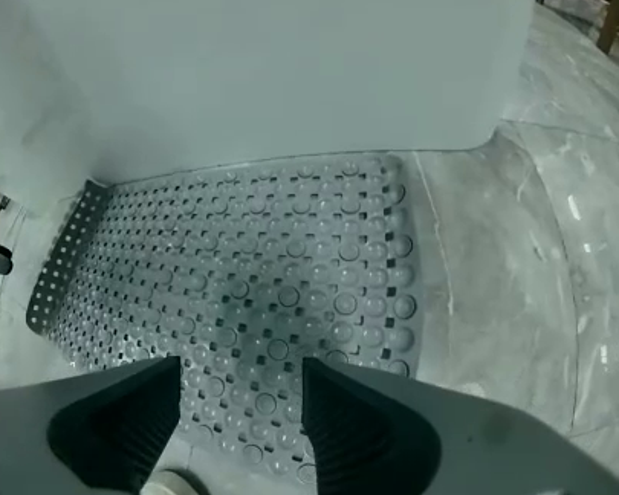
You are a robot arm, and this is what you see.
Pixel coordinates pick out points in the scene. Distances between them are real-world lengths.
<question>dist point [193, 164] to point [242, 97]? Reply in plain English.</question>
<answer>Just about 6.1 in.</answer>
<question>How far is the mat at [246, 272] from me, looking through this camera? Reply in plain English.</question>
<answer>It's roughly 9.9 in from the lens.</answer>
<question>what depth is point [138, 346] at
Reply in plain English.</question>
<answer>Its depth is about 9.0 in.</answer>
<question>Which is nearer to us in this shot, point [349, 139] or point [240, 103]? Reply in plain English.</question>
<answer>Point [240, 103].</answer>
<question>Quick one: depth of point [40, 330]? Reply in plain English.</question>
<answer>That's 9.6 in.</answer>
